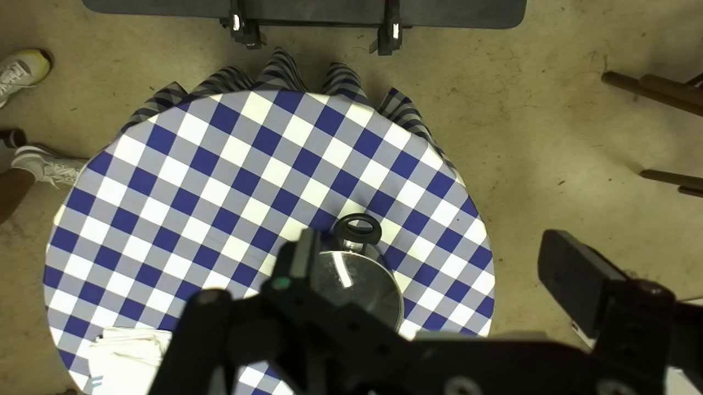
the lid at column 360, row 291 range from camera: 0.779 m.
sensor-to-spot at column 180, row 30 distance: 1.307 m.
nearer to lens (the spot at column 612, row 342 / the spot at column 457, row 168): The spot at column 612, row 342.
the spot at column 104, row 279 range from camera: 0.791 m.
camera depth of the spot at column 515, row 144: 1.540 m.
